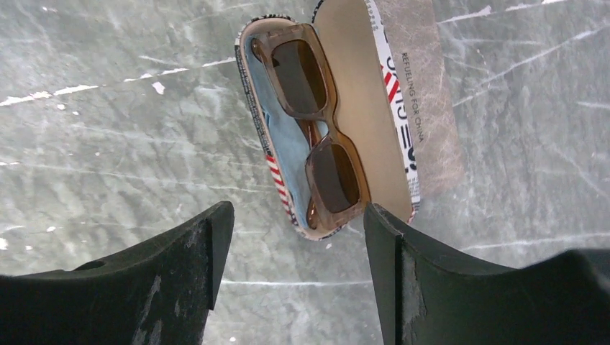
Input: What forward distance along the approach axis separates the fingertips from the light blue cloth at (290, 145)? In centimetres, please.
Output: 6.9
Input: Robot self-check: advance 5 cm in gripper direction; still short of the pouch at (346, 21)?
Output: Yep
Input: I need to center on the pouch at (346, 21). Shift left or right?
Output: right
Input: Determine the left-right offset of the light blue cloth at (290, 145) from the fingertips. In centimetres, please. Use signs: + is right.
Output: -0.8
